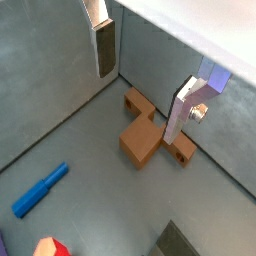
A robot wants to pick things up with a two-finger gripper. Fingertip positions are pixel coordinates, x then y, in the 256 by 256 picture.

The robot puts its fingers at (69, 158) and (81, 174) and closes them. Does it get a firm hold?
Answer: No

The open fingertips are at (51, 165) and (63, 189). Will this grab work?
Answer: Yes

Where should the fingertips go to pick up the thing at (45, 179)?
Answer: [[39, 216], [46, 171]]

